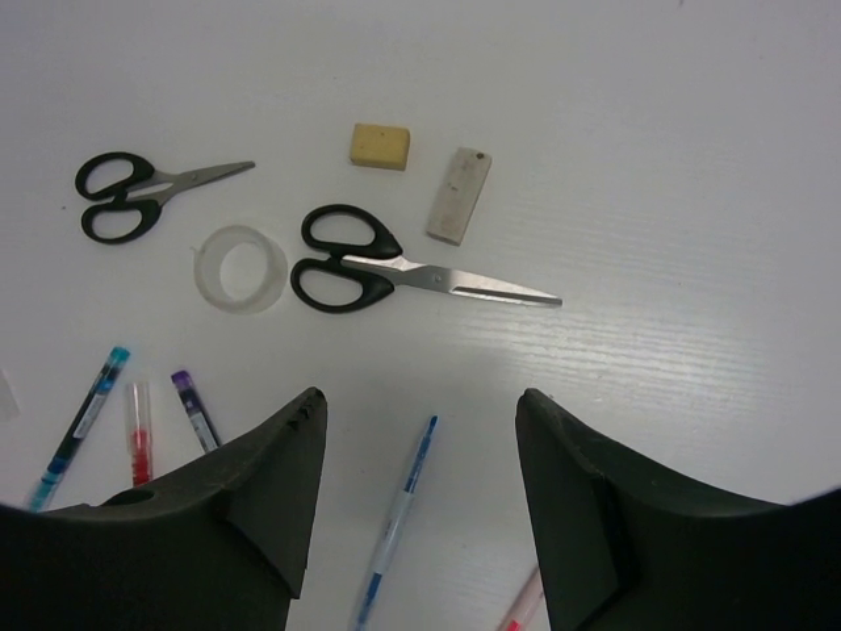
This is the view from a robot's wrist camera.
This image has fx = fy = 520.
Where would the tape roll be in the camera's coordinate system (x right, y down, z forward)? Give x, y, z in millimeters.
(-116, -48, 302)
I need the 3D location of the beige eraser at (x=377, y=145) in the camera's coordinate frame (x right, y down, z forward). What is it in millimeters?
(-29, -102, 301)
